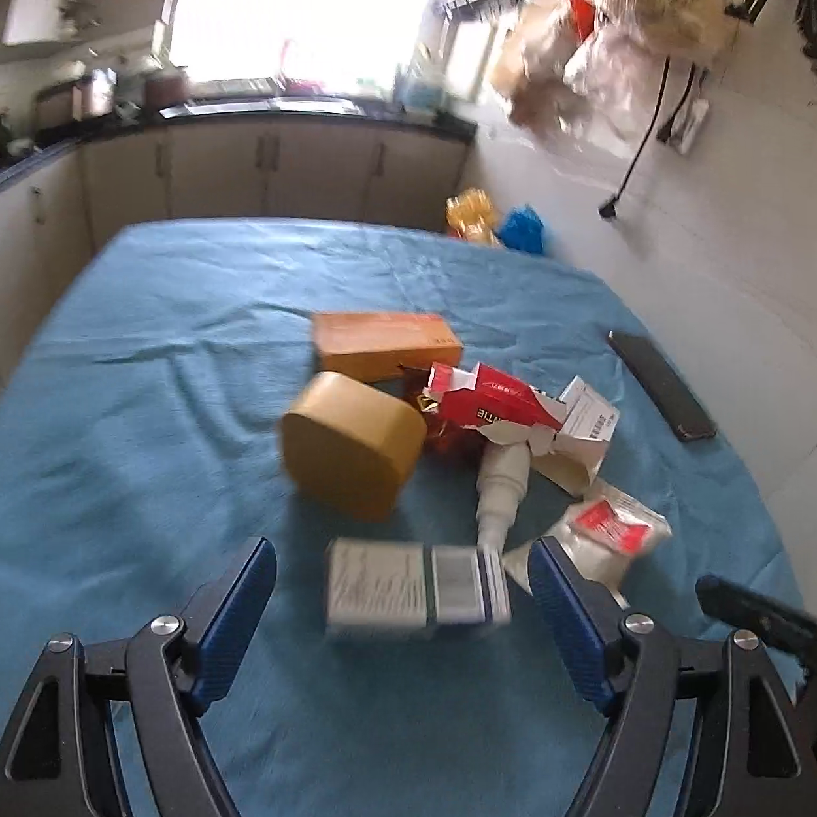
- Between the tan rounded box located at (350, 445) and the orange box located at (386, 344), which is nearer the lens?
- the tan rounded box
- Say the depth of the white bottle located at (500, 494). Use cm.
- ~21.8cm
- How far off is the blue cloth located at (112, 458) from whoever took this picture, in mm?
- ~193mm
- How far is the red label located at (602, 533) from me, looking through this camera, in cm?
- ~18.8cm
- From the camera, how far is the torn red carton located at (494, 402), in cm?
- ~22.8cm
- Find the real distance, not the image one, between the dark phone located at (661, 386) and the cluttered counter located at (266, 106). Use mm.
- ~1501mm
